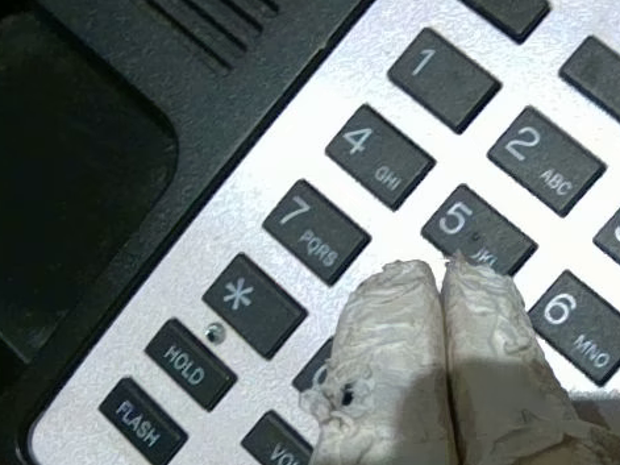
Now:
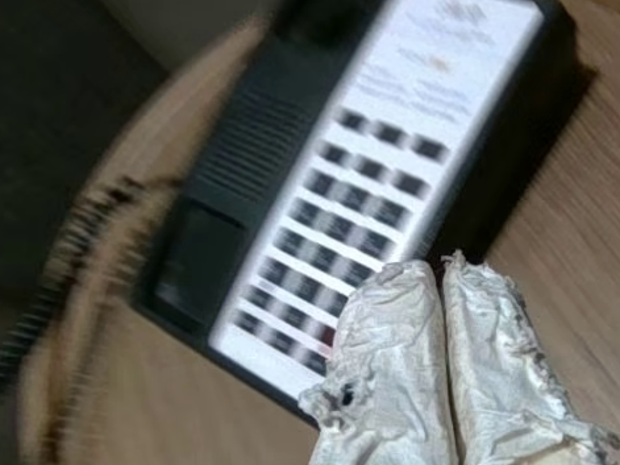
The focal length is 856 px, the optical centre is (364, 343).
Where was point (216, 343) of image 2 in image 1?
[38, 433]
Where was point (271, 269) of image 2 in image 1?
[235, 281]
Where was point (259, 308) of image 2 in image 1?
[181, 383]
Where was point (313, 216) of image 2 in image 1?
[395, 169]
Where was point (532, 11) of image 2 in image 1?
out of view
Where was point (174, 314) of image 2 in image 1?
out of view
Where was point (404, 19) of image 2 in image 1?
out of view
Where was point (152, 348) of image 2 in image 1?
out of view
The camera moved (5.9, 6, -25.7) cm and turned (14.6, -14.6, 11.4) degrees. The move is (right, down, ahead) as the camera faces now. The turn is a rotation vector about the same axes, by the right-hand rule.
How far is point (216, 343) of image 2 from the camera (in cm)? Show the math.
In image 1: (38, 433)
Lens distortion: small
With the camera's turn undone = (38, 433) rotated by (-14.6, 14.6, -11.4) degrees = (302, 695)
Shift in y = 695 - 343 = 352 px
Pixels from centre = 695 - 343 = 352 px
Depth = (focal length * move down - pixels from centre * move ahead) / shift = (856 * 6 - 352 * (-25.7)) / 352 = (5136 - (-9046.4)) / 352 = 14182.4 / 352 = 40.3 cm
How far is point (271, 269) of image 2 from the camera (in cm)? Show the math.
In image 1: (235, 281)
Lens distortion: small
With the camera's turn undone = (235, 281) rotated by (-14.6, 14.6, -11.4) degrees = (466, 506)
Shift in y = 506 - 269 = 237 px
Pixels from centre = 506 - 343 = 163 px
Depth = (focal length * move down - pixels from centre * move ahead) / shift = (856 * 6 - 163 * (-25.7)) / 237 = (5136 - (-4189.1)) / 237 = 9325.1 / 237 = 39.3 cm
